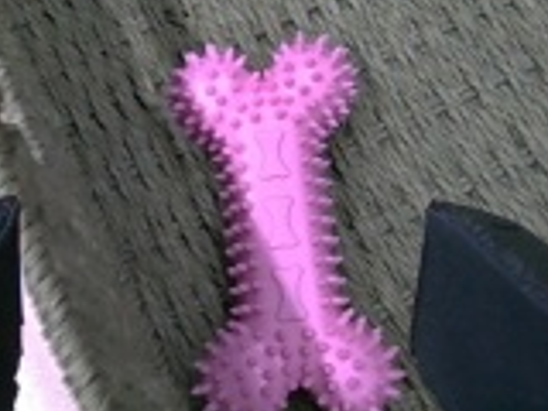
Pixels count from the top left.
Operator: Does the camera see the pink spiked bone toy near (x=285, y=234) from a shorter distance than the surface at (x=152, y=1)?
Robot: Yes.
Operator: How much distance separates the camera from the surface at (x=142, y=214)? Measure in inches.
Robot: Approx. 9.8 inches.
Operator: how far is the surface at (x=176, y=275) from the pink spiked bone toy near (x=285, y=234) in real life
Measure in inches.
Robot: Approx. 1.8 inches.
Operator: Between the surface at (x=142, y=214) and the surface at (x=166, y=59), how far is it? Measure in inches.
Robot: Approx. 2.2 inches.
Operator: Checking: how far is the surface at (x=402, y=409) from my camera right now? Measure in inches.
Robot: Approx. 9.4 inches.
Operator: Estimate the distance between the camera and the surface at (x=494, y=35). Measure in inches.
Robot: Approx. 10.3 inches.
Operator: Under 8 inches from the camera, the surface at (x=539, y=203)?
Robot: No.
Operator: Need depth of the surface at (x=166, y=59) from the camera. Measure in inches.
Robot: Approx. 10.2 inches.
